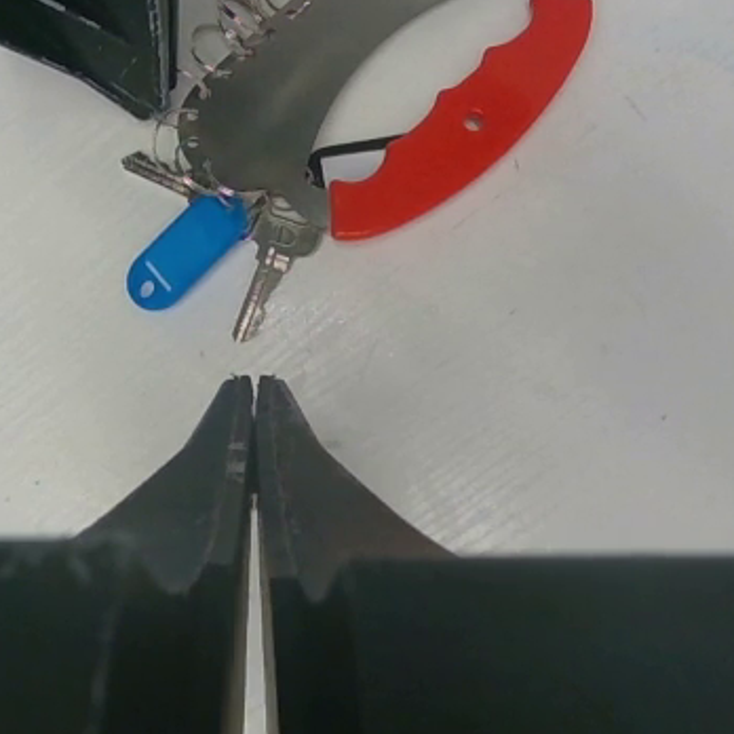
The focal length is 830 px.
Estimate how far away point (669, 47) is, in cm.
27.3
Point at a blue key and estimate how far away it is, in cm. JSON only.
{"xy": [205, 233], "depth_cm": 27.1}
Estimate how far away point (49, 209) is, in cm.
28.5
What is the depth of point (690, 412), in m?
0.254
